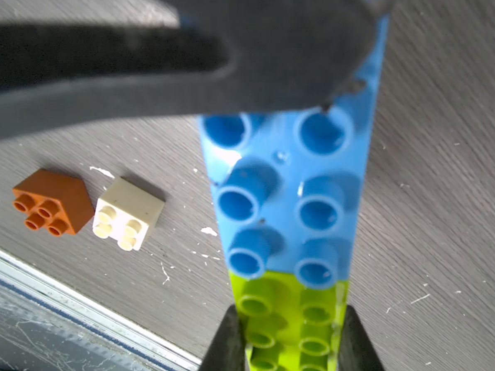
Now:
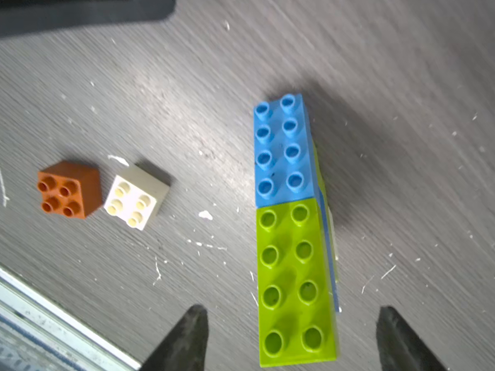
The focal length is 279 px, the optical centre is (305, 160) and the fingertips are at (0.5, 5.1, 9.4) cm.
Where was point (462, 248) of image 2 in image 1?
out of view
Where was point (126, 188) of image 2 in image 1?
[112, 213]
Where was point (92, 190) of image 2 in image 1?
[78, 203]
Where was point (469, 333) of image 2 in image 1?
out of view
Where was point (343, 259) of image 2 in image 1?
[367, 283]
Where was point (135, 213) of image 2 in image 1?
[127, 238]
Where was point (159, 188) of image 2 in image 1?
[151, 208]
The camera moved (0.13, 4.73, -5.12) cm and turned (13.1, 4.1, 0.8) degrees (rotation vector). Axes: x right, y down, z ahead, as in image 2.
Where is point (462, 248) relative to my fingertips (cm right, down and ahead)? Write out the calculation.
Match in image 1: out of view, so can't triangulate
Depth ≈ 21.1 cm
Right of the camera ≈ 11.9 cm
Down from the camera ≈ 6.2 cm
From the fingertips = (right, down, depth) − fingertips = (11.9, 6.2, 21.1) − (0.5, 5.1, 9.4) = (11.4, 1.1, 11.7) cm
Between the fingers? no
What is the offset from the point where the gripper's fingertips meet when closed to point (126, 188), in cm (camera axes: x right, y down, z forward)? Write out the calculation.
Match in image 1: (112, 213)
Lens distortion: small
With the camera's turn undone = (112, 213) rotated by (-13.1, -4.1, -0.8) degrees = (65, 292)
Parallax in y = 292 − 188 = 104 px
Pixels from centre = 292 − 160 = 132 px
Depth = (focal length × move down − pixels from centre × move ahead) ÷ parallax = (279 × 4.73 − 132 × (-5.12)) ÷ 104 = (1319.67 − (-675.84)) ÷ 104 = 1995.51 ÷ 104 = 19.2 cm
Right of the camera = (x − centre x) × depth ÷ focal length = (126 − 305) × 19.2 ÷ 279 = -12.3 cm
Down from the camera = (y − centre y) × depth ÷ focal length = (188 − 160) × 19.2 ÷ 279 = 1.9 cm
From the fingertips = (right, down, depth) − fingertips = (-12.3, 1.9, 19.2) − (0.5, 5.1, 9.4) = (-12.8, -3.2, 9.8) cm
Between the fingers? no
